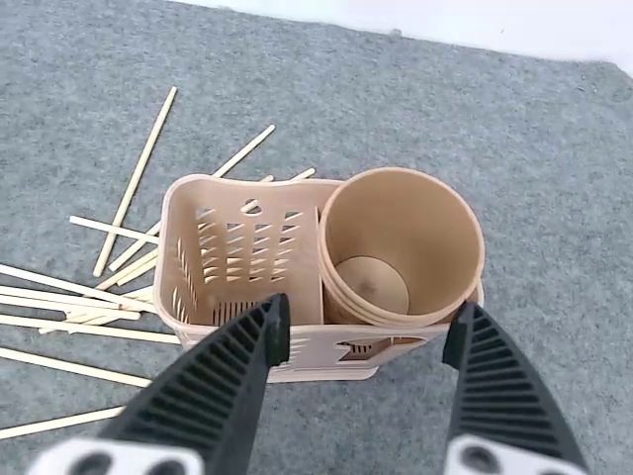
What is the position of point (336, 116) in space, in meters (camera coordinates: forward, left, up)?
(0.443, -0.010, 0.121)

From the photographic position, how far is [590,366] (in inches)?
14.95

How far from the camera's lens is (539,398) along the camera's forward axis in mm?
87

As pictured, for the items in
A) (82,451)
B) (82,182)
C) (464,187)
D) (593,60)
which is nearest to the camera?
(82,451)

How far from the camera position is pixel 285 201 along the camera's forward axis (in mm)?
229

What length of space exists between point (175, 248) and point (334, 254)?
0.277 feet

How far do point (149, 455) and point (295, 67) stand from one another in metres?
0.440

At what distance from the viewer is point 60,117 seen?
37.9 centimetres

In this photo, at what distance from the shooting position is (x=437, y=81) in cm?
49.5

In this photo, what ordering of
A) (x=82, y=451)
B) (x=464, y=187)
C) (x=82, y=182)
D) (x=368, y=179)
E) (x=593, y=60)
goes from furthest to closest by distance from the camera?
(x=593, y=60) > (x=464, y=187) > (x=82, y=182) > (x=368, y=179) > (x=82, y=451)

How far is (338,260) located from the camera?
0.264 m

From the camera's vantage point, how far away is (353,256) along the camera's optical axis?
268 millimetres

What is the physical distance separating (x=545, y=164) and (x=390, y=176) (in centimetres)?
33.8

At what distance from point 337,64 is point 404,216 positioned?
11.84 inches

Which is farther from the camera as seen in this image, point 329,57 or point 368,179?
point 329,57

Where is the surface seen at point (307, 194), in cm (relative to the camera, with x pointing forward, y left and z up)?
(22.4, 1.0, 2.2)

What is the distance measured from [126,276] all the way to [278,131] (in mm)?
188

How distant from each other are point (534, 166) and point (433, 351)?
24.0cm

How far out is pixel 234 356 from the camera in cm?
10.7

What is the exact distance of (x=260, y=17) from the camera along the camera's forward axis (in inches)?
18.99

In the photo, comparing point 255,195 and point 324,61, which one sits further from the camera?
point 324,61

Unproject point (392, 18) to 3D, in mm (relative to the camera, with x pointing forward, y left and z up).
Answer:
(497, -72, 244)

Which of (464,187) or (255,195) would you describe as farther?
(464,187)
